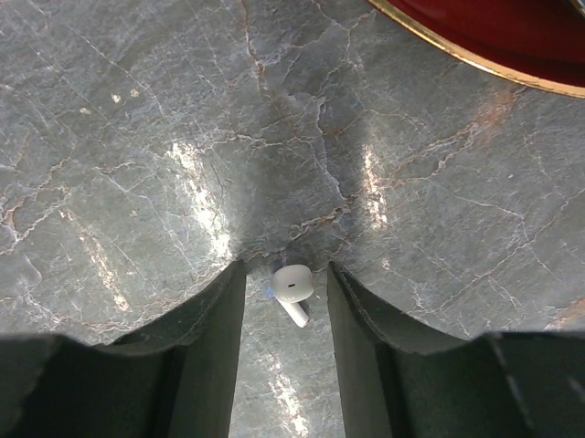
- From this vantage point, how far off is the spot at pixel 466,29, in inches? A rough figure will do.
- About 4in.
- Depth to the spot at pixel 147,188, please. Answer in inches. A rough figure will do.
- The camera is 6in from the spot at pixel 147,188.
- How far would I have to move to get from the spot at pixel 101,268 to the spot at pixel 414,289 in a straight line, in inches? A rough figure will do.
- About 5in, straight-line.
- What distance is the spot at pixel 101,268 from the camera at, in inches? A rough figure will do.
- Looks like 6in.
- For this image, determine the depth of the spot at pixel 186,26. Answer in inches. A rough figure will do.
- The camera is 5in from the spot at pixel 186,26.
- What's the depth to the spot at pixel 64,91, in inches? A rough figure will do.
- The spot at pixel 64,91 sits about 5in away.
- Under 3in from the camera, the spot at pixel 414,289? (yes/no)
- no
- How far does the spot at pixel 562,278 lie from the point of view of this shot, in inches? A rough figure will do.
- The camera is 6in from the spot at pixel 562,278.
